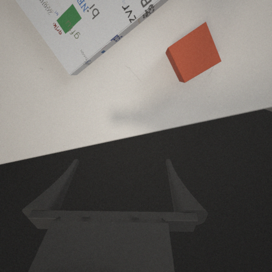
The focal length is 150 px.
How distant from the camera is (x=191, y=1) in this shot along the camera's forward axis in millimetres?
164

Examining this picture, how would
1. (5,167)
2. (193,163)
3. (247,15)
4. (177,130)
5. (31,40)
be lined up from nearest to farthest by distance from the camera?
(247,15) → (31,40) → (177,130) → (193,163) → (5,167)

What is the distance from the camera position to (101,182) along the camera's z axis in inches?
44.01

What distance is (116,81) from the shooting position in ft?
0.671

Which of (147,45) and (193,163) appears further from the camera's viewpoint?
(193,163)

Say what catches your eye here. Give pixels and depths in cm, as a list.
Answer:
- cube [193,54]: 14.9 cm

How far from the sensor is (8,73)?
0.218m

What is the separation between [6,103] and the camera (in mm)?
236

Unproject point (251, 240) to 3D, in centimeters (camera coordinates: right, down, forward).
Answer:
(89.5, 80.9, 116.1)

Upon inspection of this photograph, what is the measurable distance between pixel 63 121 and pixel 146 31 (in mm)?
173

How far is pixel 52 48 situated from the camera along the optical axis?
181 mm

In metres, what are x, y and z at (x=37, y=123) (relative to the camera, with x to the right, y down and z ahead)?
(-0.159, -0.021, 0.243)

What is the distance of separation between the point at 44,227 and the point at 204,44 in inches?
8.25

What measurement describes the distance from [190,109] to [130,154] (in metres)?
0.813

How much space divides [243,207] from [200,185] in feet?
1.145

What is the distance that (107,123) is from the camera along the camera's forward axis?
229 mm

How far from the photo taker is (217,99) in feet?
0.651

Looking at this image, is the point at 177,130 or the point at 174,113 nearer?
the point at 174,113
